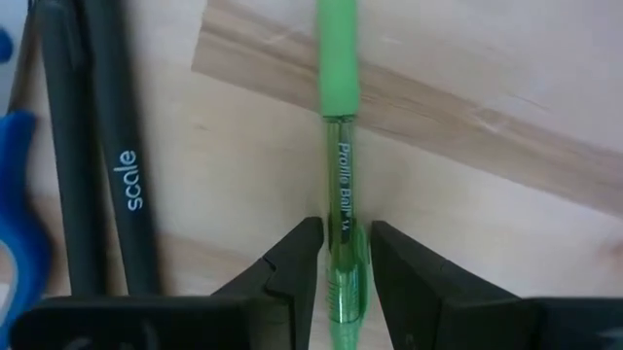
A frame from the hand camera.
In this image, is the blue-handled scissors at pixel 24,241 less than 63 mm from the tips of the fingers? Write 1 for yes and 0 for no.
0

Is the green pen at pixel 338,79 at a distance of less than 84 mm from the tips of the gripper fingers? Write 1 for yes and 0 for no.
1

